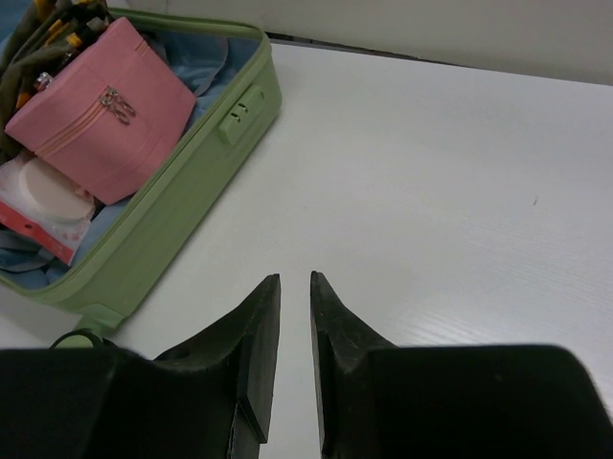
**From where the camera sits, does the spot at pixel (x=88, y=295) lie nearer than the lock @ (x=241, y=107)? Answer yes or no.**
Yes.

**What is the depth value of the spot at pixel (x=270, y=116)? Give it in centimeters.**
Approx. 52 cm.

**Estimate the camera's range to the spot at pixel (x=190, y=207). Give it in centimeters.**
Approx. 45 cm.

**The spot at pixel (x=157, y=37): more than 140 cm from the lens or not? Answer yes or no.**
No.

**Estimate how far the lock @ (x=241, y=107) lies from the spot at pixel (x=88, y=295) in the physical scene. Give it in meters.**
Approx. 0.27 m.

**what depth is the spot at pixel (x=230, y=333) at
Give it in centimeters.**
Approx. 9 cm.

